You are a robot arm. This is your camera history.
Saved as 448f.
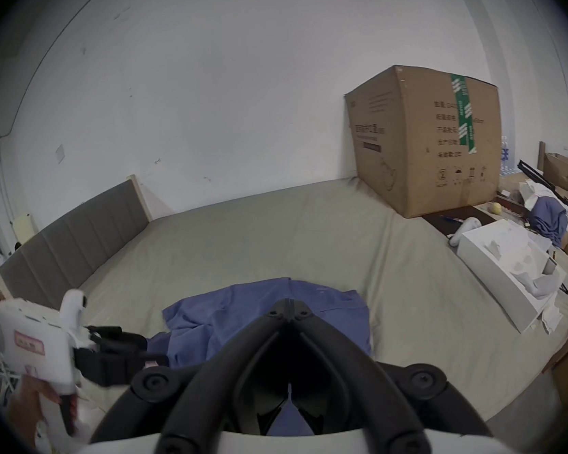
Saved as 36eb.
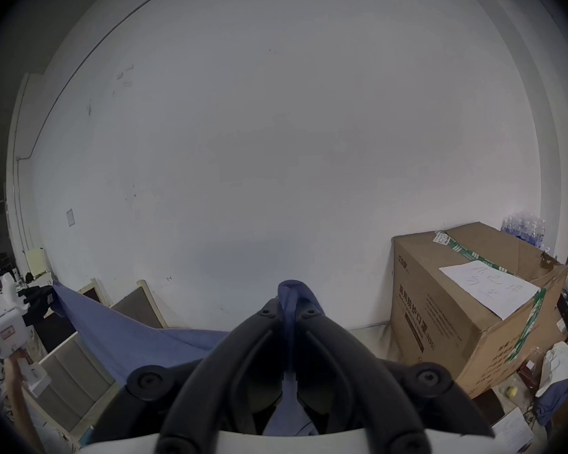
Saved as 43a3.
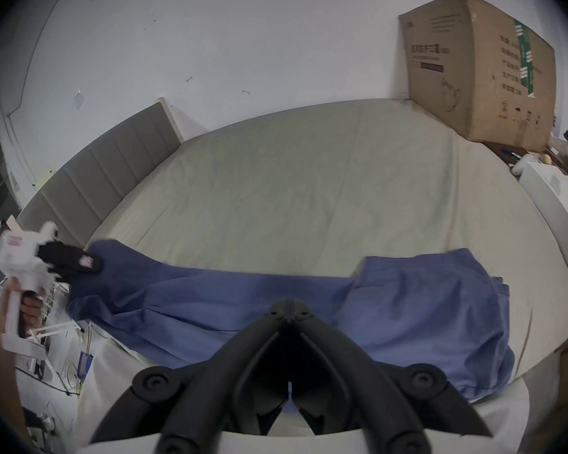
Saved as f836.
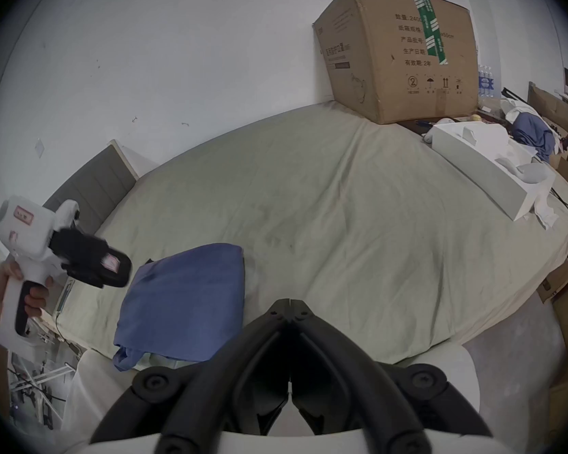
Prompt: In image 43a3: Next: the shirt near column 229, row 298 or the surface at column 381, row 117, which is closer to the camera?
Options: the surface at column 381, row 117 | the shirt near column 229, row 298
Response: the shirt near column 229, row 298

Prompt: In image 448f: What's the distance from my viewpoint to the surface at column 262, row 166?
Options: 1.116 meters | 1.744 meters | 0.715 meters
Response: 1.116 meters

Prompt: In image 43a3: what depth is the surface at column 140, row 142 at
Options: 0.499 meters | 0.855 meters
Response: 0.855 meters

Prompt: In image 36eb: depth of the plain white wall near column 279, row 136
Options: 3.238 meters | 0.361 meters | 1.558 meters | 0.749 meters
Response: 0.749 meters

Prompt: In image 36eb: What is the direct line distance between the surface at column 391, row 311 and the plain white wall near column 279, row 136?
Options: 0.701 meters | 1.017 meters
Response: 1.017 meters

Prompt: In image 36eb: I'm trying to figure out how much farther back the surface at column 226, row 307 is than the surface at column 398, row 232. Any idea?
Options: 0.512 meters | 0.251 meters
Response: 0.251 meters

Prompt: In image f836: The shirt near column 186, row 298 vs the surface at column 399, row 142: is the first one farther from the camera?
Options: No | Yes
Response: No

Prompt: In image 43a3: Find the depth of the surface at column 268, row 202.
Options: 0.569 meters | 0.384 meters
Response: 0.384 meters

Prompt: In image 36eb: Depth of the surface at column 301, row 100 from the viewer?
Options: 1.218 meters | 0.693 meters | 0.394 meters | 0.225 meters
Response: 0.693 meters

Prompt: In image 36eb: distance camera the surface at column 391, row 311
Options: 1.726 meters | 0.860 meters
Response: 0.860 meters

